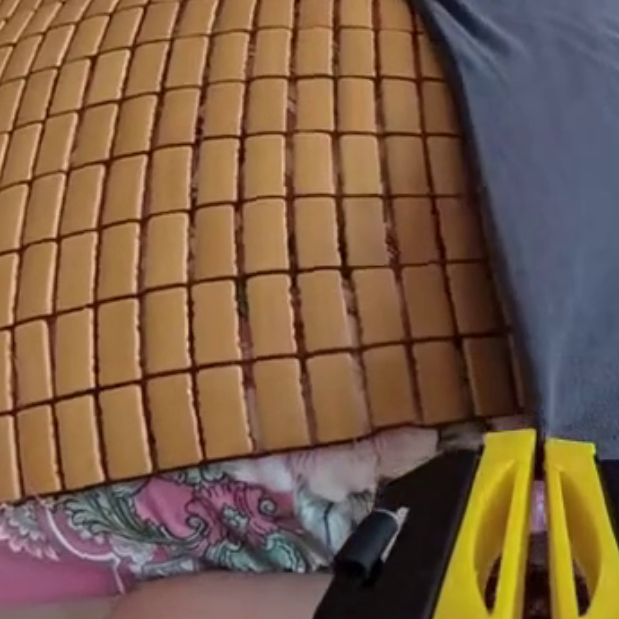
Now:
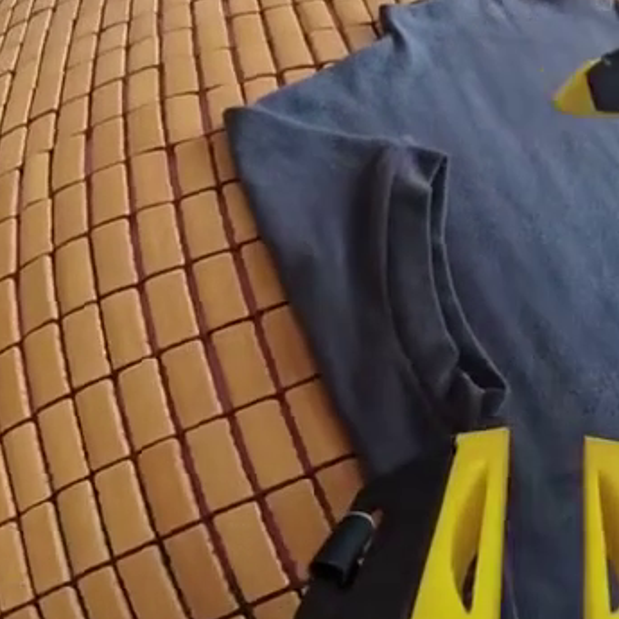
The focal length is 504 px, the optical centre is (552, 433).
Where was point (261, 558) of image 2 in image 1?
[360, 15]
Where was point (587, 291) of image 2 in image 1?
[613, 3]
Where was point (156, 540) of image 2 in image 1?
out of view
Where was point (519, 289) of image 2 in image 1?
out of view
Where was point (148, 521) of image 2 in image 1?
out of view
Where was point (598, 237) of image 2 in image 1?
out of view
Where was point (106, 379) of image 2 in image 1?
out of view
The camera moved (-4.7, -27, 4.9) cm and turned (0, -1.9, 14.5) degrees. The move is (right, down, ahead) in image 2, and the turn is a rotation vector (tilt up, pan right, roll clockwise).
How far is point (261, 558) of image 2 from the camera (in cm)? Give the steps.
In image 1: (360, 15)
Lens distortion: too large to triangulate
Depth by eye ≈ 18.6 cm
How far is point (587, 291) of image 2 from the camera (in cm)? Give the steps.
In image 1: (613, 3)
Lens distortion: too large to triangulate
Depth by eye ≈ 26.6 cm
